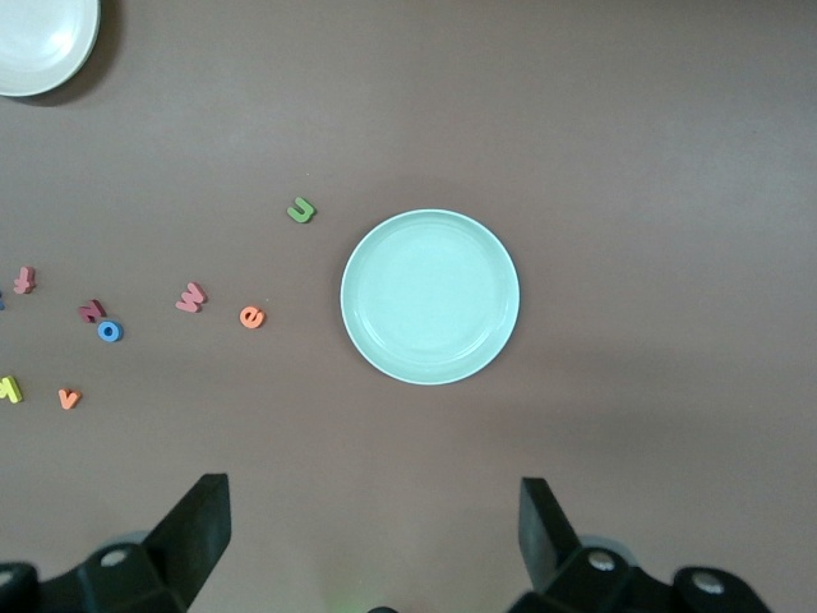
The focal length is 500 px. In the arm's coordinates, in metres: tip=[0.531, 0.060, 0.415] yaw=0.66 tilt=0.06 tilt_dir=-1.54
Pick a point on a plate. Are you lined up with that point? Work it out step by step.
Plate: pixel (429, 287)
Going straight down, the gripper lands at: (412, 300)
Gap right in the image ≈ 0.019 m
Gap up in the image ≈ 0.015 m
Image right, in the arm's axes = (cos(yaw), sin(yaw)) = (cos(0.66), sin(0.66)) = (0.790, 0.613)
Image up, in the arm's axes = (-sin(yaw), cos(yaw)) = (-0.613, 0.790)
Move = gap right · image right + gap up · image up = 0.019 · (0.790, 0.613) + 0.015 · (-0.613, 0.790) = (0.006, 0.023) m
Goal = tip + move = (0.531, 0.060) + (0.006, 0.023) = (0.537, 0.083) m
Distance to move = √(0.006² + 0.023²) = 0.024 m
Lined up (within 0.02 m)? 0.024 ≥ 0.02, so no
